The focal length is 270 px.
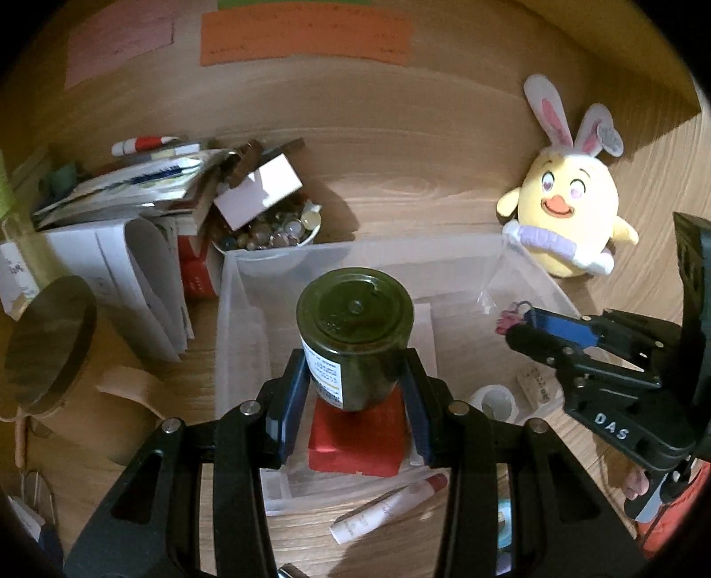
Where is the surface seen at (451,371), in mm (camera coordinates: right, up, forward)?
(80, -70, 212)

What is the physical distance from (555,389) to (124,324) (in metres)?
0.349

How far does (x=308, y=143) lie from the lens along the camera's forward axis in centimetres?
25.5

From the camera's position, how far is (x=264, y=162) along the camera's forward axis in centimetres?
19.9

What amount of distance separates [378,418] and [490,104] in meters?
0.361

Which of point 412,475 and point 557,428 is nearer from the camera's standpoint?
point 412,475

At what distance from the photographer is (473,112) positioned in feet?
0.857

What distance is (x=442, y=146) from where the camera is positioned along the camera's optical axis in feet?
0.952

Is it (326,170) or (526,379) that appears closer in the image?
(526,379)

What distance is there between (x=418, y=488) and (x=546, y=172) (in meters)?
0.370

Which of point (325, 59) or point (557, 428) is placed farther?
point (325, 59)

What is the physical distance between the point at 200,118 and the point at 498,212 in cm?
41.1

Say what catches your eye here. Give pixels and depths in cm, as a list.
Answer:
- tube (386, 507): 12.3 cm
- red box (355, 439): 13.9 cm
- dark green jar (355, 329): 9.2 cm
- yellow plush chick (573, 208): 24.1 cm

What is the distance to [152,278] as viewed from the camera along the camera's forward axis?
148 mm

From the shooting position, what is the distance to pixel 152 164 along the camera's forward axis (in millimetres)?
143

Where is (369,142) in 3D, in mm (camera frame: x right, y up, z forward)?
(15, 159, 271)

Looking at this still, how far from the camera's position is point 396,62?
20.8 centimetres

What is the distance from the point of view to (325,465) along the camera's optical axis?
13.4cm
